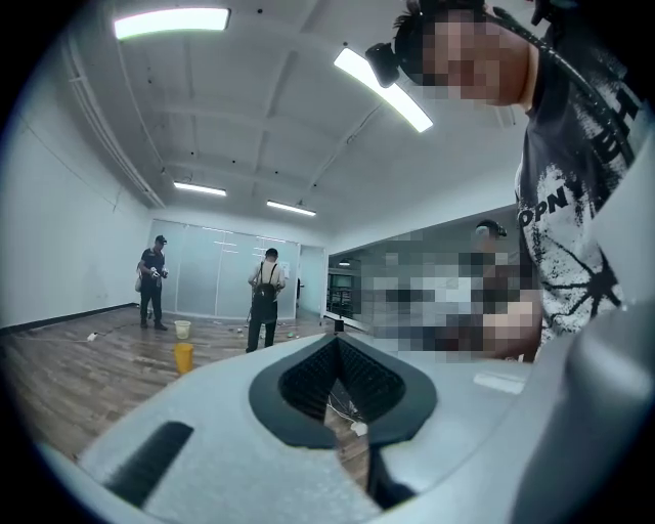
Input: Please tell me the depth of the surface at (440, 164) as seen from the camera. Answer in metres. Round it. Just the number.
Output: 2.3
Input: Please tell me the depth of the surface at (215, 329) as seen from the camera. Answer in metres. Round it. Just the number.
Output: 2.9
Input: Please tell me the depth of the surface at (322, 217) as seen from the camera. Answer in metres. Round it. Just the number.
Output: 5.1
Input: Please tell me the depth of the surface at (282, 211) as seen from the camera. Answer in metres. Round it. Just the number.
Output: 4.4
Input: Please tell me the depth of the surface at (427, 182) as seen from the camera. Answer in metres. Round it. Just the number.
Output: 2.6
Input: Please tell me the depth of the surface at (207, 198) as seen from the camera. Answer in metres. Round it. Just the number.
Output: 3.4
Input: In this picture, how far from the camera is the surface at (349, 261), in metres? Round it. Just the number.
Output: 5.1
